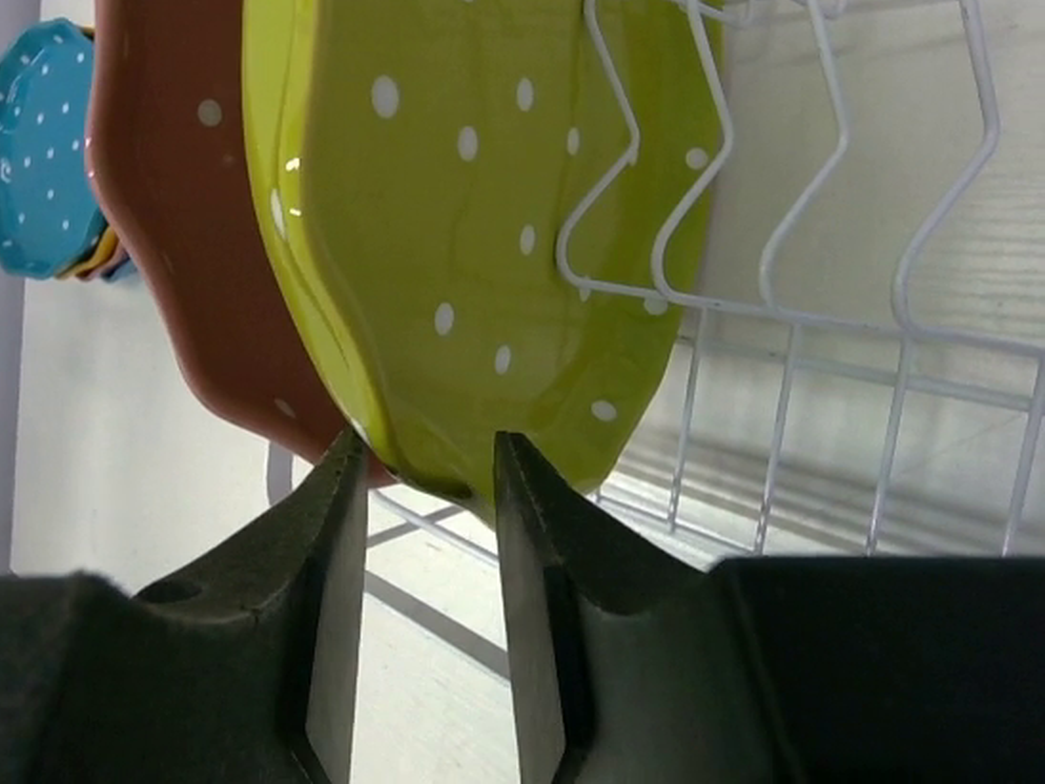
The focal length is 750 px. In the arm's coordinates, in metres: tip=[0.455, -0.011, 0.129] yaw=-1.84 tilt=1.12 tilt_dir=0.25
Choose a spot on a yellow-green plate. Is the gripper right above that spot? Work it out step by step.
Yellow-green plate: pixel (454, 155)
Where the gripper would land: (434, 449)
Error right in the picture ~ -0.002 m
Error up in the picture ~ 0.062 m
Picture right, in the arm's axes = (cos(yaw), sin(yaw)) = (cos(-1.84), sin(-1.84)) = (-0.266, -0.964)
Picture up, in the arm's axes = (-sin(yaw), cos(yaw)) = (0.964, -0.266)
Move = error right * picture right + error up * picture up = -0.002 * (-0.266, -0.964) + 0.062 * (0.964, -0.266) = (0.060, -0.015) m
Target = tip + move = (0.455, -0.011) + (0.060, -0.015) = (0.515, -0.026) m
Length of the move = sqrt(0.060**2 + (-0.015)**2) = 0.062 m
Lined up (within 0.02 m)? 0.062 >= 0.02, so no
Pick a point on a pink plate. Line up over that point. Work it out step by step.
Pink plate: pixel (168, 212)
Where the gripper would land: (434, 449)
Error right in the picture ~ -0.040 m
Error up in the picture ~ 0.048 m
Picture right, in the arm's axes = (cos(yaw), sin(yaw)) = (cos(-1.84), sin(-1.84)) = (-0.266, -0.964)
Picture up, in the arm's axes = (-sin(yaw), cos(yaw)) = (0.964, -0.266)
Move = error right * picture right + error up * picture up = -0.040 * (-0.266, -0.964) + 0.048 * (0.964, -0.266) = (0.057, 0.026) m
Target = tip + move = (0.455, -0.011) + (0.057, 0.026) = (0.512, 0.015) m
Length of the move = sqrt(0.057**2 + 0.026**2) = 0.063 m
Already lined up (within 0.02 m)? 0.063 >= 0.02, so no
